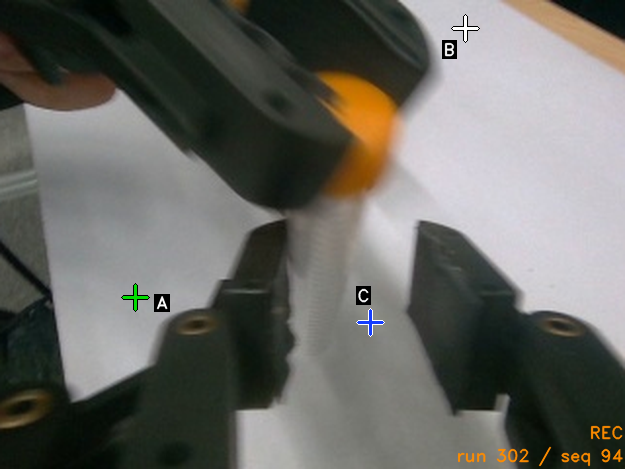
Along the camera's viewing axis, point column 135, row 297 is 23.5 cm out.
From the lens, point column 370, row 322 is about 23.0 cm away.
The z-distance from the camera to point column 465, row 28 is 44.5 cm.
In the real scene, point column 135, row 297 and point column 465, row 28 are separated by 41.9 cm, point to point.
